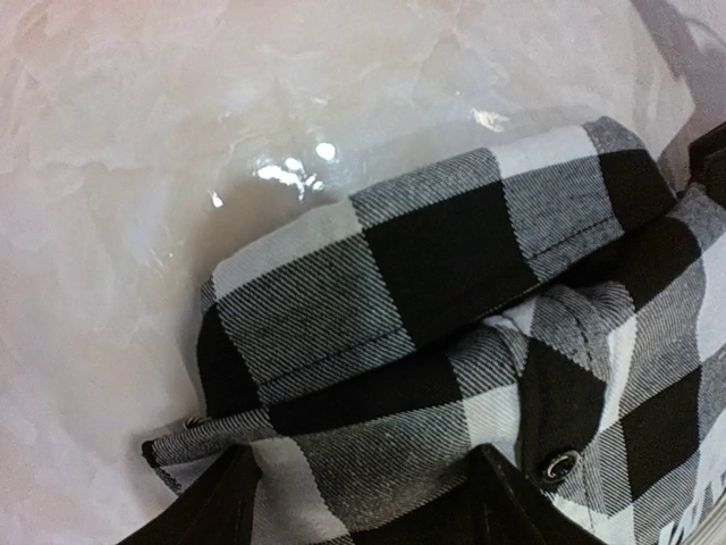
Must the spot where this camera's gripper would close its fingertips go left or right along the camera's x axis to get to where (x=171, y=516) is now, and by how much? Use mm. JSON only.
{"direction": "left", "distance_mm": 36}

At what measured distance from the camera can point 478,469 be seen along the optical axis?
83 millimetres

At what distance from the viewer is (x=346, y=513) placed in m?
0.081

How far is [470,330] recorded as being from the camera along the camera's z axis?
0.085m

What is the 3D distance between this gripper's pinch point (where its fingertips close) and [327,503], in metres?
0.015

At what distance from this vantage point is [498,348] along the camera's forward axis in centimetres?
7.9

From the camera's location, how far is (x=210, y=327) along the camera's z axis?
0.288 feet

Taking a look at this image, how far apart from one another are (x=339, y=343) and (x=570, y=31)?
0.139 meters

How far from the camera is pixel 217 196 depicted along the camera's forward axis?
96 millimetres

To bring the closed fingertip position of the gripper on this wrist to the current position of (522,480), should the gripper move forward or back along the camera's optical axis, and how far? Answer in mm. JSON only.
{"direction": "back", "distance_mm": 22}

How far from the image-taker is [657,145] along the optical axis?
12.9 cm

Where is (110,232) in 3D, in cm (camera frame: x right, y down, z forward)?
(-6.8, -0.9, 9.0)

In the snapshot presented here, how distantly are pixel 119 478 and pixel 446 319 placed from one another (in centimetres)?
11.5

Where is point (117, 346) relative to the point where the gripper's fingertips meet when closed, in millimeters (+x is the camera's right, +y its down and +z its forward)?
(-70, -30, 1)

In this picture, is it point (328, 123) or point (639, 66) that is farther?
point (639, 66)

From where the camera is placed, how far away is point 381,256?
84 millimetres

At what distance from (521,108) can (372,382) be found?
0.317 feet

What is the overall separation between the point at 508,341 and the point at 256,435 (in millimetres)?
61

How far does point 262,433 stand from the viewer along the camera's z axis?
82 millimetres

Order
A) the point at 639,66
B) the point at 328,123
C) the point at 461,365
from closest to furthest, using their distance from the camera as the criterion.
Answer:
the point at 461,365
the point at 328,123
the point at 639,66

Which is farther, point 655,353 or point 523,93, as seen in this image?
point 523,93

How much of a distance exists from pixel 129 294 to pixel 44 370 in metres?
0.042

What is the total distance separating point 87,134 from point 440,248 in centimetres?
10.0

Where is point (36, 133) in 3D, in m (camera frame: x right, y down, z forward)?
(-0.094, -0.039, 0.081)

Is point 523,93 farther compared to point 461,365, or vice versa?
point 523,93

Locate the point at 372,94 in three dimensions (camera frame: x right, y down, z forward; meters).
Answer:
(0.003, -0.048, 0.101)

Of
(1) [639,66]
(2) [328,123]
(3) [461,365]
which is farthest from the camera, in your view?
(1) [639,66]
